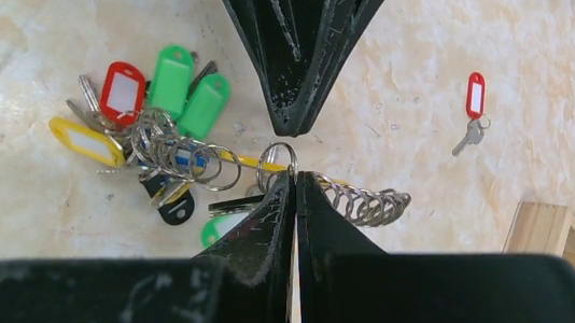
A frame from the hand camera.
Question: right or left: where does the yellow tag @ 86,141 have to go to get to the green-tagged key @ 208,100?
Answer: right

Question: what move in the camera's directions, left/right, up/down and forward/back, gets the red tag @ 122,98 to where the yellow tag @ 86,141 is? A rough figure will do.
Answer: 13 mm to the left, 24 mm down and 14 mm back

